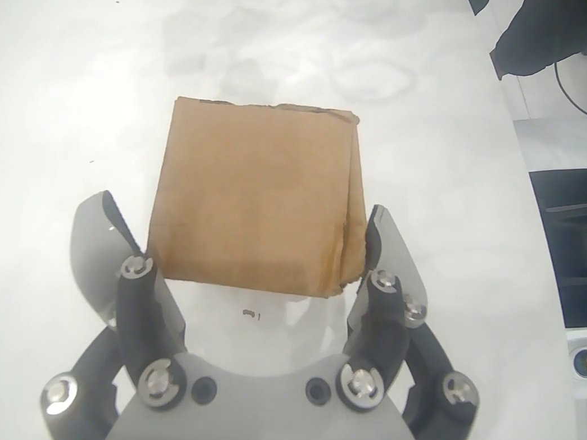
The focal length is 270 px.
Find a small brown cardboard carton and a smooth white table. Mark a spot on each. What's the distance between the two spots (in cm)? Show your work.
Small brown cardboard carton: pixel (258, 189), depth ≈ 10.8 cm
Smooth white table: pixel (54, 78), depth ≈ 23.4 cm
Offset in the image plane ≈ 21.8 cm
Depth offset = 23.4 - 10.8 = 12.6 cm
Distance = sqrt(offset in the image plane^2 + depth offset^2) = sqrt(21.8^2 + 12.6^2) = 25.2 cm
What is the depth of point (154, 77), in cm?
22.8
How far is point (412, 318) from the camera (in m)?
0.08
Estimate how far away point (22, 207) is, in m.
0.20
